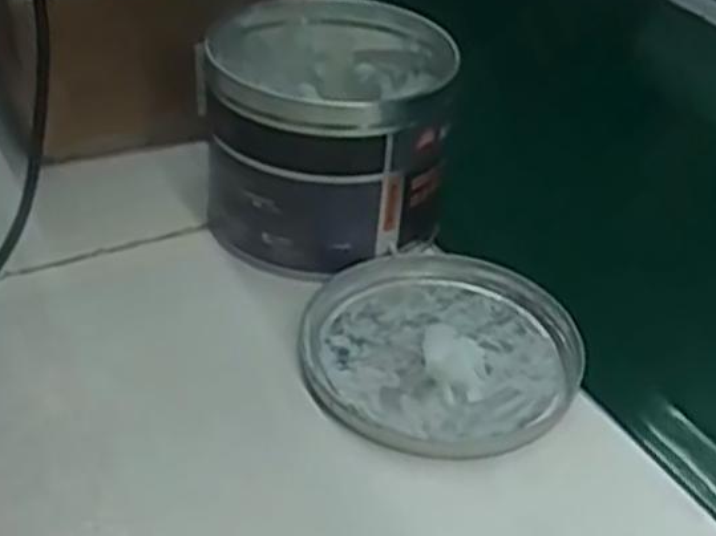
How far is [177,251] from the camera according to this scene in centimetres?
51.6

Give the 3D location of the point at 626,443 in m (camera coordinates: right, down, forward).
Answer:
(0.114, 0.075, 0.415)

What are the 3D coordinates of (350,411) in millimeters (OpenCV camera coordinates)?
(-3, 62, 420)

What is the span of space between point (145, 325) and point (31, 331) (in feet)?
0.18

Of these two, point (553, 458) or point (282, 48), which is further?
point (282, 48)

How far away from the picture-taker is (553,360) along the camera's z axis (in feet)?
1.52

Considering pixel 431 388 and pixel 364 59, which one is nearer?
pixel 431 388

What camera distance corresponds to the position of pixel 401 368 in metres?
0.46

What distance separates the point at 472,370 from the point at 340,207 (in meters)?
0.10

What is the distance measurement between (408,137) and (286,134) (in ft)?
0.20

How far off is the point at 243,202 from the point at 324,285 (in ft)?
0.19

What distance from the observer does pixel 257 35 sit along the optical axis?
1.769 ft

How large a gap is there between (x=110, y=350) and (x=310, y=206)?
0.12m

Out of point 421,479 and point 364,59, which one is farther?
point 364,59

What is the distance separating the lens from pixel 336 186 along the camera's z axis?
0.47m

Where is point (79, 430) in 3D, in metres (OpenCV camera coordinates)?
(-0.117, 0.068, 0.410)

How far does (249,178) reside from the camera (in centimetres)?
48.1

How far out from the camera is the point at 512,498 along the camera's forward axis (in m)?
0.40

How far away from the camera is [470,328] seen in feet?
1.58

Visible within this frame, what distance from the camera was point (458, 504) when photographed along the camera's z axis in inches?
15.52

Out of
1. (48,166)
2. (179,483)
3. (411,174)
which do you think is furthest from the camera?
(48,166)

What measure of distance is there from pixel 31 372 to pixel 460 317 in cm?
20.6

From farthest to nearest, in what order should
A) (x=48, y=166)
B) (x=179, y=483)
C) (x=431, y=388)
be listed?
(x=48, y=166), (x=431, y=388), (x=179, y=483)
